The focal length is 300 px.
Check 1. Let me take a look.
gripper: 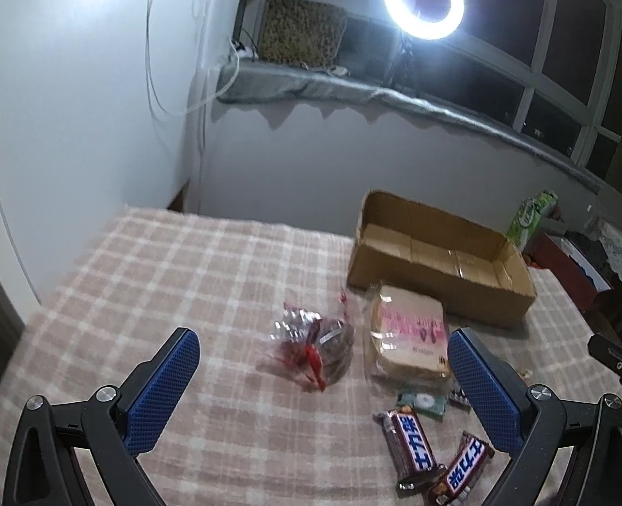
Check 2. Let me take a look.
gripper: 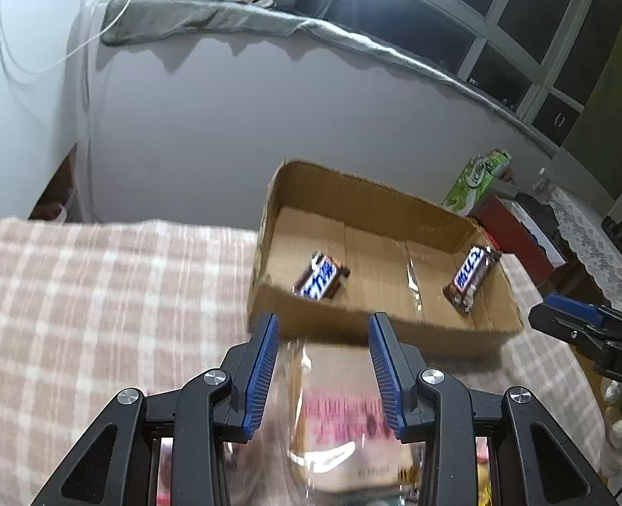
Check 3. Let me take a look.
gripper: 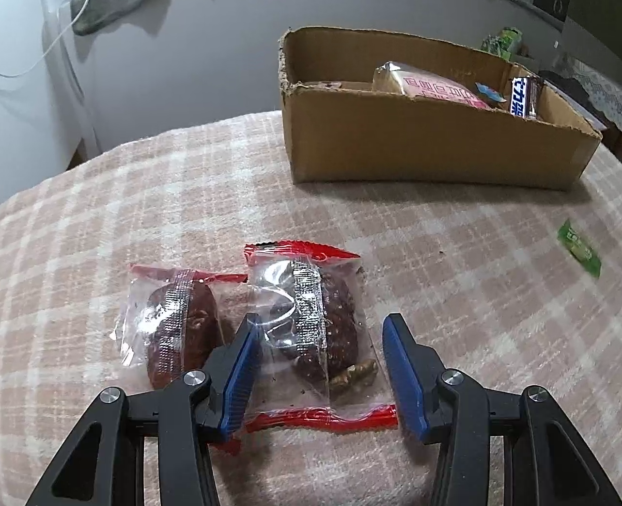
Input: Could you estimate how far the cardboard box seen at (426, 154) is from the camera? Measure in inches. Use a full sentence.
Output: The camera sees the cardboard box seen at (426, 154) at a depth of 6.4 in.
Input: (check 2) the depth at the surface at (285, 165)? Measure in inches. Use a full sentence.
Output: The image puts the surface at (285, 165) at a depth of 11.4 in.
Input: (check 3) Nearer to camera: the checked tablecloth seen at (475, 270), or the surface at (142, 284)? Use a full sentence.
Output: Checking the checked tablecloth seen at (475, 270) against the surface at (142, 284), the one with less depth is the surface at (142, 284).
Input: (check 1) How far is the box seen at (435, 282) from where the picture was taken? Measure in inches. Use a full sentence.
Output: Looking through the camera, the box seen at (435, 282) is about 12.7 in away.
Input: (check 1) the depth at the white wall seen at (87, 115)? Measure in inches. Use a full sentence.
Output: The white wall seen at (87, 115) sits 10.8 in from the camera.
